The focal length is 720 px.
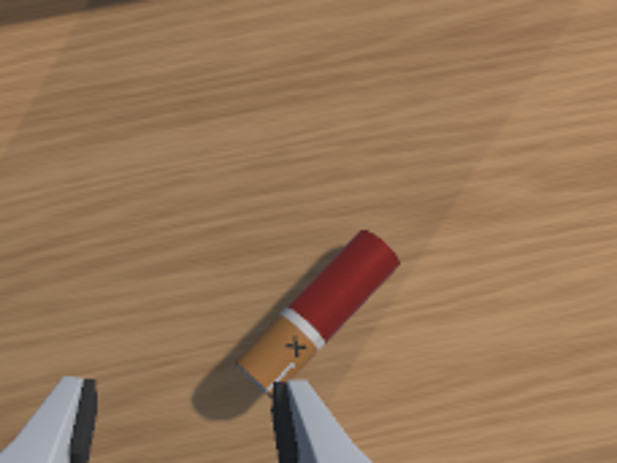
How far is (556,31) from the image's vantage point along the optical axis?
0.232m

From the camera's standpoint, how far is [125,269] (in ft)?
0.641

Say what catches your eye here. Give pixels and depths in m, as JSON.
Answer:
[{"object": "tray", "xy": [550, 163], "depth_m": 0.224}, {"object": "battery", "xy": [317, 312], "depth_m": 0.189}]

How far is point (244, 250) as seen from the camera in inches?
7.99

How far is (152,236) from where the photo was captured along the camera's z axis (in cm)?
19.9

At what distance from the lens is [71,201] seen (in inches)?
7.71
